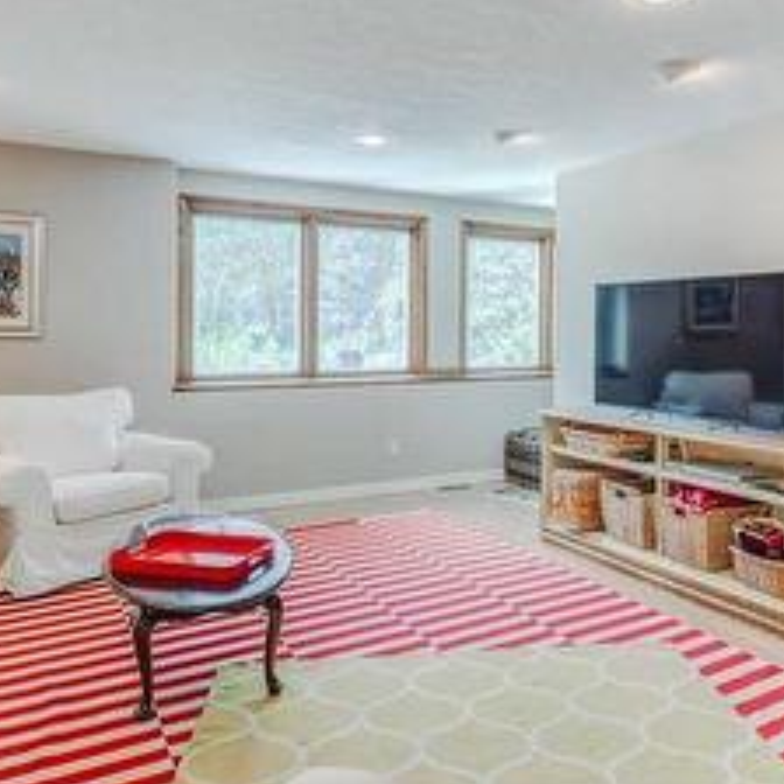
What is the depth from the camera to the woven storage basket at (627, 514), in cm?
375.2
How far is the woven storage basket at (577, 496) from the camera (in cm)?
406.6
